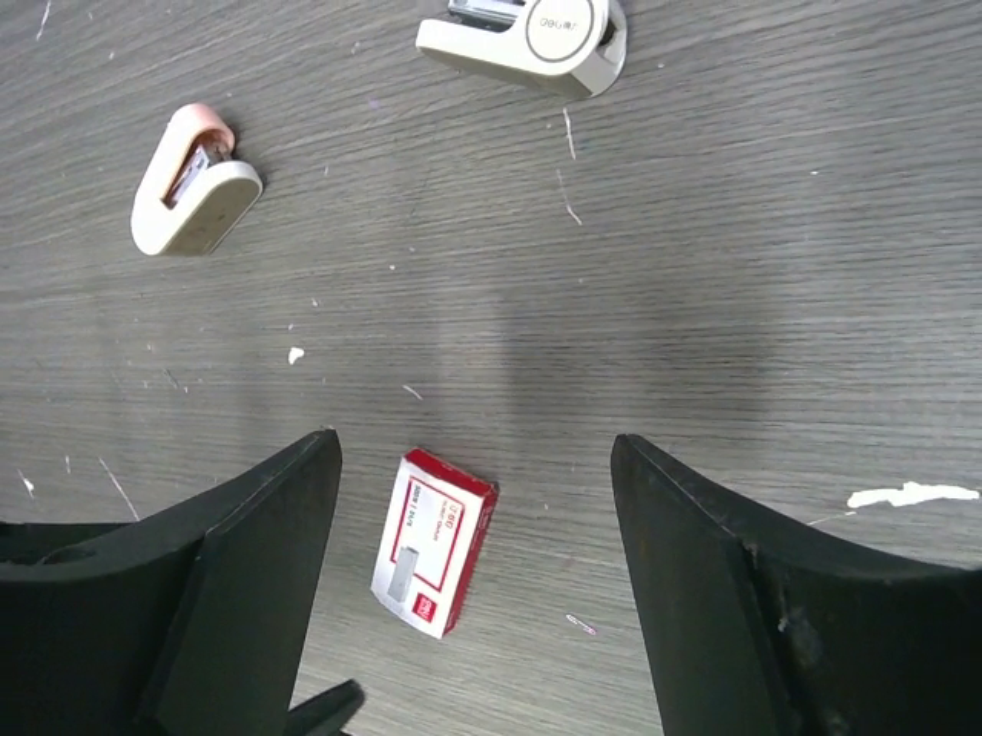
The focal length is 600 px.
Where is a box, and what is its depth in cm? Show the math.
Pixel: (441, 509)
Edges: (384, 529), (476, 559)
Size in the image = sqrt((476 - 384)**2 + (559 - 529)**2) = 97 px
True size ~ 4.1 cm
Depth = focal length * true size / size in the image = 600 * 4.1 / 97 = 25.4 cm
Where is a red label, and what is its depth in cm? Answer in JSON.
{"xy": [424, 606], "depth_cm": 24.6}
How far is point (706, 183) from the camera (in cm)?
18.2
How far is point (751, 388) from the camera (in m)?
0.186
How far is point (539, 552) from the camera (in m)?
0.230
